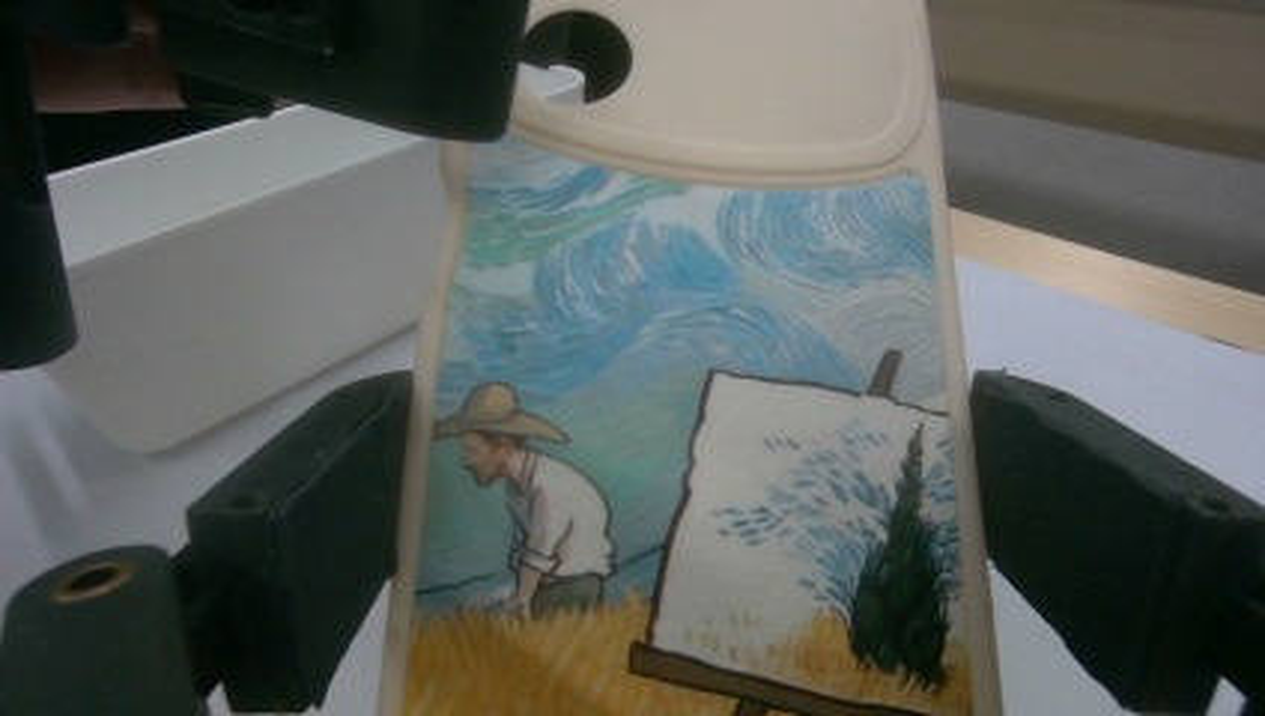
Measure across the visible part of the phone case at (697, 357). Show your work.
Actual span ≈ 6.7 cm
Endpoints: (419, 357), (962, 357)
Span in pixels = 962 - 419 = 543 px
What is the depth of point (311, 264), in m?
0.28
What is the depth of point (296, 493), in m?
0.06
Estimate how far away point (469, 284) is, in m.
0.08
